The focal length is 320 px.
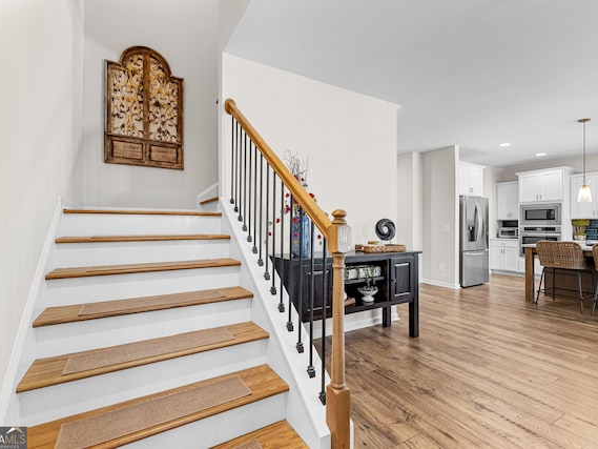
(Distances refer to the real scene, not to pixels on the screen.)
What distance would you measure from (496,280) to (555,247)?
2424mm

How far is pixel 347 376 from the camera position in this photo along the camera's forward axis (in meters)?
2.39

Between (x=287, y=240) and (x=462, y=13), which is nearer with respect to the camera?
(x=462, y=13)

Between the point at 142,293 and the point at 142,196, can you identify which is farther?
the point at 142,196

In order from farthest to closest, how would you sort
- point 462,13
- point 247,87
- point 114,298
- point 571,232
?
point 571,232, point 247,87, point 462,13, point 114,298

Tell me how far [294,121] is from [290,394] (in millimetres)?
2450

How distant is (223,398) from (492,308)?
4199 millimetres

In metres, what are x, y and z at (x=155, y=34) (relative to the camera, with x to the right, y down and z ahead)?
(-1.72, -2.27, 3.79)

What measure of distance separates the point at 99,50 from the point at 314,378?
398cm

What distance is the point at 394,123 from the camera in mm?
3887

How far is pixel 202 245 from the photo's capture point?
2283 mm

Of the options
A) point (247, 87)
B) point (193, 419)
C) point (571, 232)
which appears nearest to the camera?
point (193, 419)

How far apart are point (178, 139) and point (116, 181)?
87 cm

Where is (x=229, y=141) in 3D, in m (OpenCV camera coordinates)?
(-0.60, -0.72, 2.77)

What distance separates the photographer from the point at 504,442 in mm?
1674

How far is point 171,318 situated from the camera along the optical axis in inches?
68.4

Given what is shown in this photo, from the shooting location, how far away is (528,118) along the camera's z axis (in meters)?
4.34

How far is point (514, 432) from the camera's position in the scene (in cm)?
175

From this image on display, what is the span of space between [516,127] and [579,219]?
11.1 feet

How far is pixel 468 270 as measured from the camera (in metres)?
5.82

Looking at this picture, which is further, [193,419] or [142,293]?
[142,293]

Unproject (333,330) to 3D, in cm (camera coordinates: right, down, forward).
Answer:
(15, 45, 137)

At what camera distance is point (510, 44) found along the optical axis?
2559 mm
